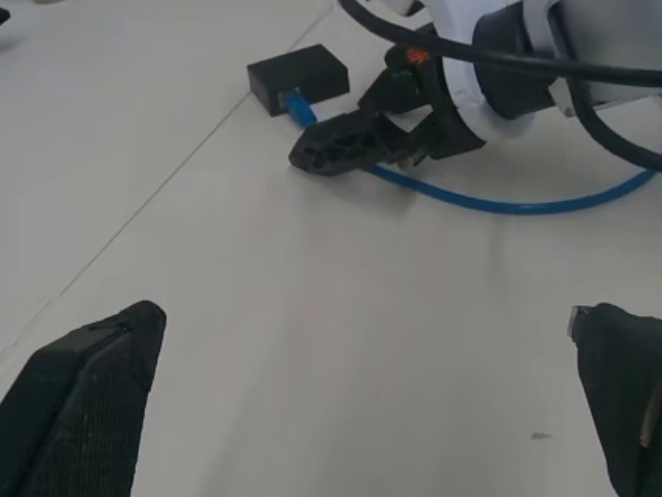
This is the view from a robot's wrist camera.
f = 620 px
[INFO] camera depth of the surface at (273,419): 228 mm
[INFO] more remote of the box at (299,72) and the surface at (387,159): the box at (299,72)
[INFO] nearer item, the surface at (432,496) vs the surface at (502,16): the surface at (432,496)
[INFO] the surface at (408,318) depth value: 259 mm
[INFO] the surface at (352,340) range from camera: 253 mm
